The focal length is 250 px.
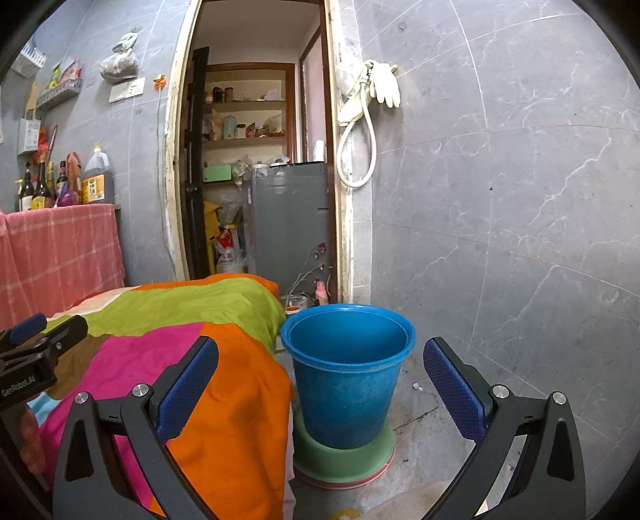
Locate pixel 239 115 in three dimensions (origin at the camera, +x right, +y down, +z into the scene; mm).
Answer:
(-726, -1410, 1896)

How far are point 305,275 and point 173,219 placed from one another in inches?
31.33

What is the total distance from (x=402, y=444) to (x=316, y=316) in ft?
1.580

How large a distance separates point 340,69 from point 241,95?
153.3 centimetres

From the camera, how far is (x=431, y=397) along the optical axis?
0.720m

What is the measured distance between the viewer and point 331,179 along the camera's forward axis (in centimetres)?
107.4

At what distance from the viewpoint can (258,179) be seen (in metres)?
1.216

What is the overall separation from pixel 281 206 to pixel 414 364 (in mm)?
1018

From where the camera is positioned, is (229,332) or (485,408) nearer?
(485,408)

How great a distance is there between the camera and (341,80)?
806 mm

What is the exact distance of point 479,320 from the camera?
553 millimetres

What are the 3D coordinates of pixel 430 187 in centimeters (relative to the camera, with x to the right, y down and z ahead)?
(35.4, -24.8, 68.5)

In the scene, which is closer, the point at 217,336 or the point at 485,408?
the point at 485,408

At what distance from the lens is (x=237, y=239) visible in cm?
182.1

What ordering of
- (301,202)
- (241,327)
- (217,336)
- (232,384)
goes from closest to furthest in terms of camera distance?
(232,384) → (217,336) → (241,327) → (301,202)

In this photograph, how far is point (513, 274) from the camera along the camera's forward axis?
0.441 m

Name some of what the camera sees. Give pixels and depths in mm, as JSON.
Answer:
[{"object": "small white scrap", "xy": [417, 385], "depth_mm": 789}]

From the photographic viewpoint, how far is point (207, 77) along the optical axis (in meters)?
1.611
